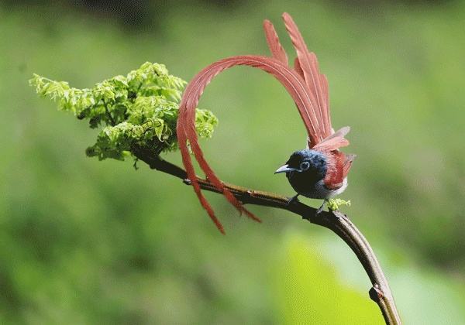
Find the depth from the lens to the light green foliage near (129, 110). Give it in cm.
65.5 centimetres
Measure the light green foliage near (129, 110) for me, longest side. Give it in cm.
12.0 centimetres
